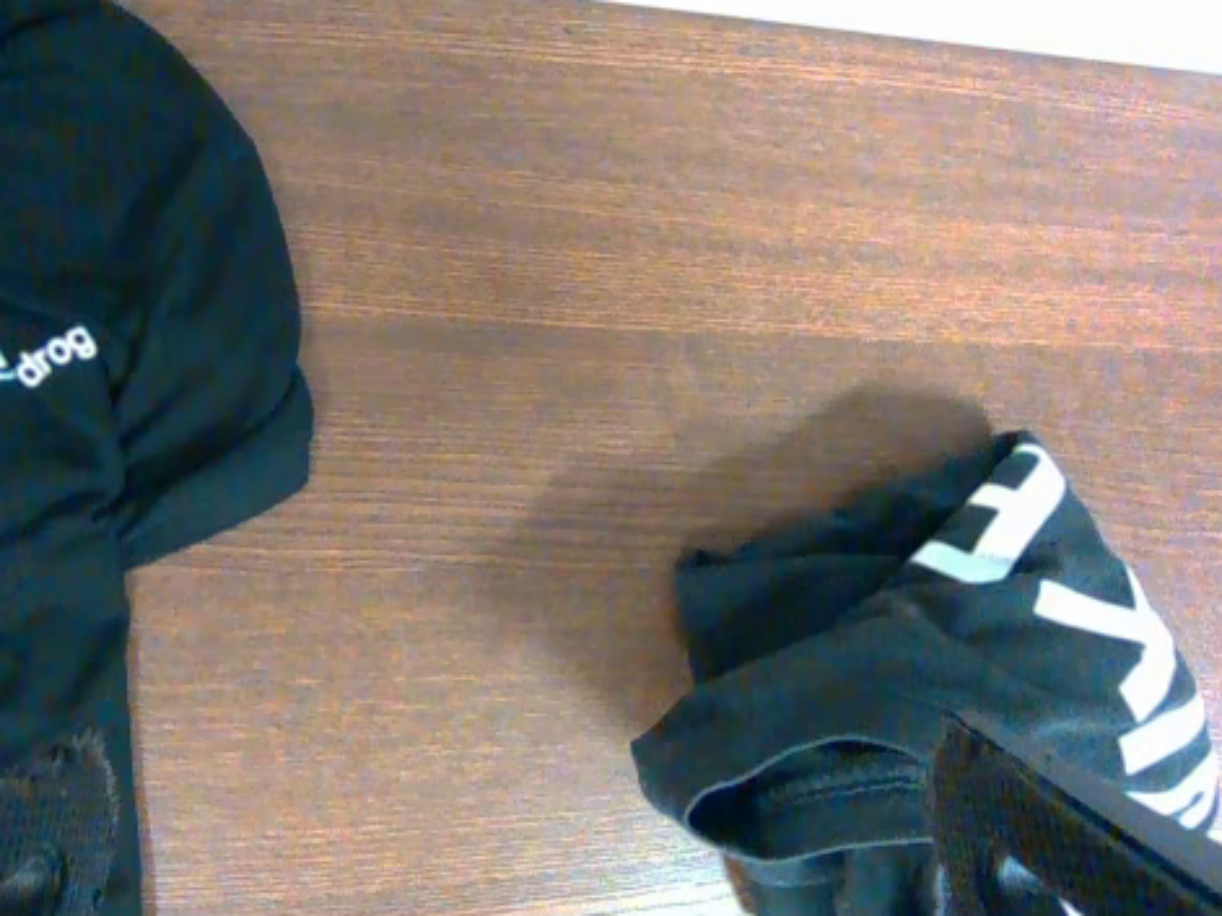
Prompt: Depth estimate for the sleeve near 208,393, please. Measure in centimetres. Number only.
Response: 32.0

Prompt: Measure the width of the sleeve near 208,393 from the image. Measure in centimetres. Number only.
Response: 5.9

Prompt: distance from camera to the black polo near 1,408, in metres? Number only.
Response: 0.304

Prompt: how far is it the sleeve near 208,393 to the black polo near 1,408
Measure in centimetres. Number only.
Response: 7.2

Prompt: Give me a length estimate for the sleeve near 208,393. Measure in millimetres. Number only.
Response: 152

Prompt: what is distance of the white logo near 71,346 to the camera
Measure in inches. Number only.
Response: 12.1

